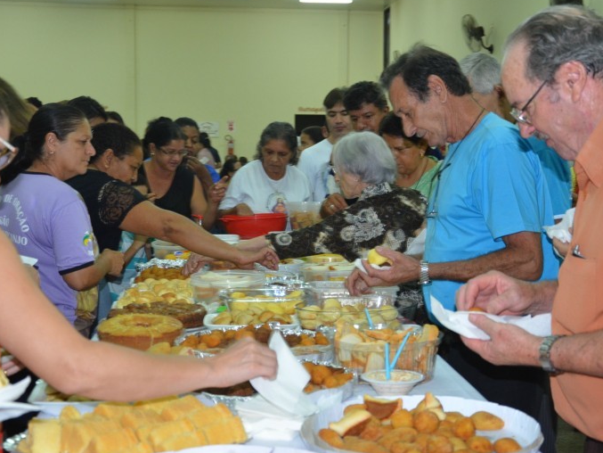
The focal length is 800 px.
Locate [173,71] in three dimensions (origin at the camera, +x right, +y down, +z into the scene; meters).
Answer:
(-2.13, -2.57, 13.34)

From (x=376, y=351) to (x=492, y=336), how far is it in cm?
49

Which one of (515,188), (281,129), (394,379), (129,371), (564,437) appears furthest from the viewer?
(281,129)

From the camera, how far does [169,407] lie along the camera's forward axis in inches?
66.8

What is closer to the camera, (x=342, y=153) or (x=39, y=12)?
(x=342, y=153)

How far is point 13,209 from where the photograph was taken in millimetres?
2913

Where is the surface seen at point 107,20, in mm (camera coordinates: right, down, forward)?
(-3194, -3394, 13196)

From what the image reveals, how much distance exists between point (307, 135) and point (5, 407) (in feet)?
25.2

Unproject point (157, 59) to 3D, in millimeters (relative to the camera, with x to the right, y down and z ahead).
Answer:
(-2400, -2780, 13338)

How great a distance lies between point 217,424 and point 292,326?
2.90 feet

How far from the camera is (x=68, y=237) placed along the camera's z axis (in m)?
2.91

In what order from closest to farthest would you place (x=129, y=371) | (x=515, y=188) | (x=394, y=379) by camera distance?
(x=129, y=371)
(x=394, y=379)
(x=515, y=188)

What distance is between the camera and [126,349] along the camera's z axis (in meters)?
1.48

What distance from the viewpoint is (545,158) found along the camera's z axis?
281 centimetres

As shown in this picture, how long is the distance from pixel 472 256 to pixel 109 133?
2.30m

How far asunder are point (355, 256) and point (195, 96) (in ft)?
33.9

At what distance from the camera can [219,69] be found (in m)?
13.4

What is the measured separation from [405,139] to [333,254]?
95cm

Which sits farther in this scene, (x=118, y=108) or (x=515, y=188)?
(x=118, y=108)

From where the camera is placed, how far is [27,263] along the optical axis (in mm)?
1998

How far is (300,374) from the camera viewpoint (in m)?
1.69

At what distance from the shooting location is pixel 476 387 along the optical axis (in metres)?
2.77

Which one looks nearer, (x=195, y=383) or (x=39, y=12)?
(x=195, y=383)
